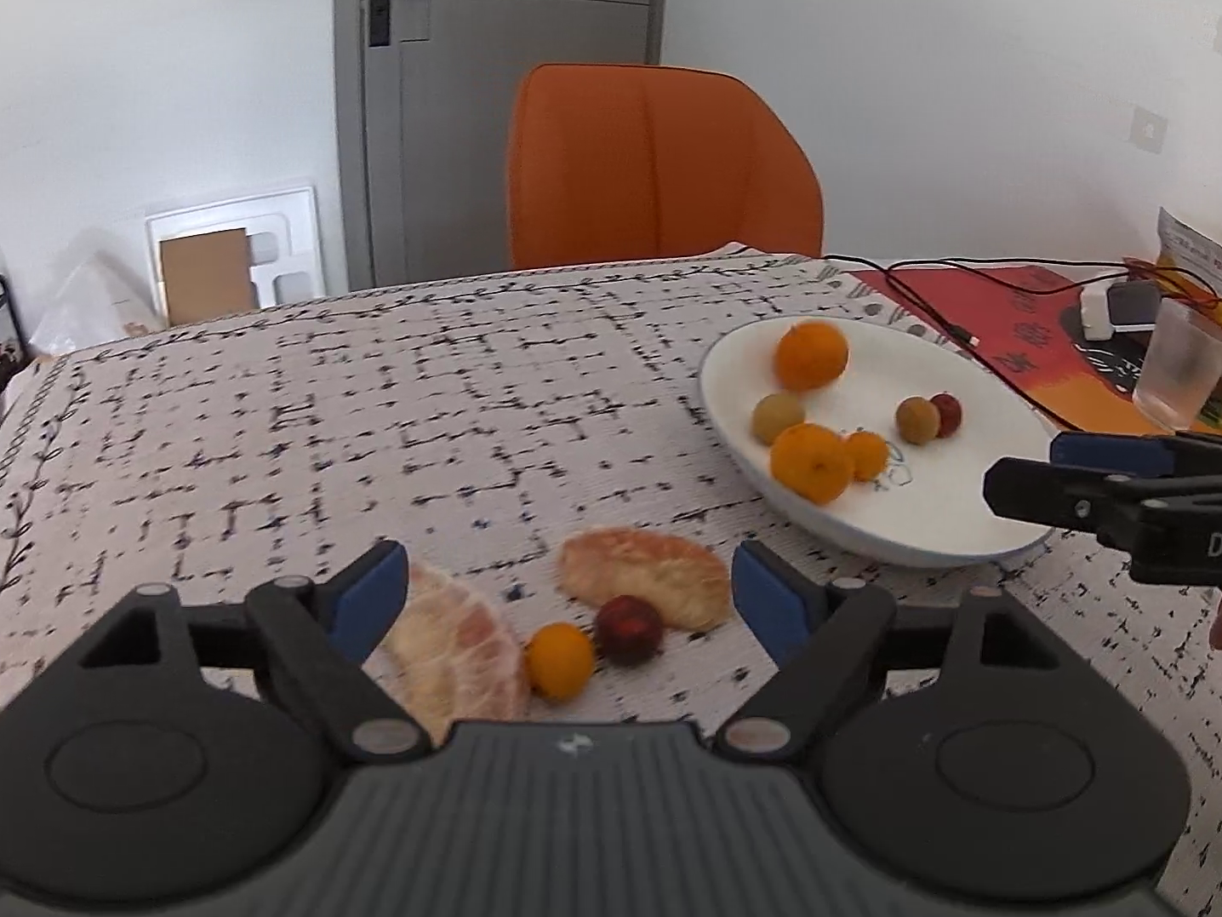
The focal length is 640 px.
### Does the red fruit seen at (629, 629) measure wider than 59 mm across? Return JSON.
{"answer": false}

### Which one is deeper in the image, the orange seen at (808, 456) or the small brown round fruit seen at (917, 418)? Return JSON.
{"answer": "small brown round fruit"}

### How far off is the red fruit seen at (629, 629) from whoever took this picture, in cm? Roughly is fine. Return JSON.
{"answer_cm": 20}

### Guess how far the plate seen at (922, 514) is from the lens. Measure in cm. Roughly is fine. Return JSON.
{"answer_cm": 27}

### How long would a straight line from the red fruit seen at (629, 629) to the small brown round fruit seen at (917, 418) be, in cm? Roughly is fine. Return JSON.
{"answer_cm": 21}

